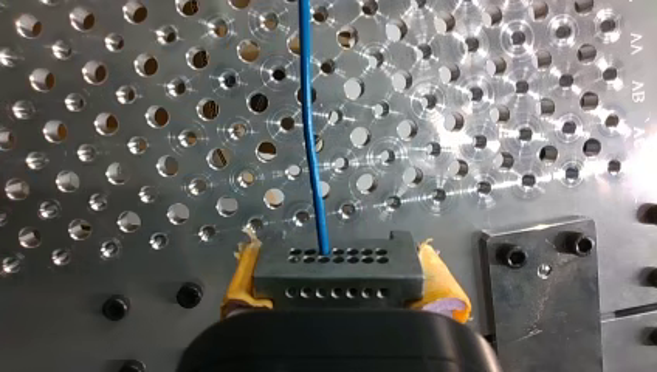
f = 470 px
What's the z-distance of the spot at 257,330 from the camera? Tell me briefly. -> Depth: 7.4 centimeters.
Check: the spot at 225,132 nearer than 8 centimeters to camera? Answer yes or no. -> No
Range to the spot at 402,189? Answer in a sentence. -> That's 20.1 centimeters.
Straight-line distance, the spot at 225,132 to the spot at 3,82? Tell me briefly. -> Somewhere around 8.6 centimeters.
At what distance from the camera does the spot at 366,216 appear? Answer in a sentence. -> The depth is 20.1 centimeters.
How far off is the spot at 248,56 from the spot at 106,287? Tell me briefly. -> Just about 11.3 centimeters.
Given 30 centimeters, is the spot at 106,287 nearer the camera than that? Answer yes or no. -> Yes
Tell me how far into the scene the spot at 3,82 sits, measured from the camera. Answer in a sentence. -> The spot at 3,82 sits about 18.0 centimeters away.
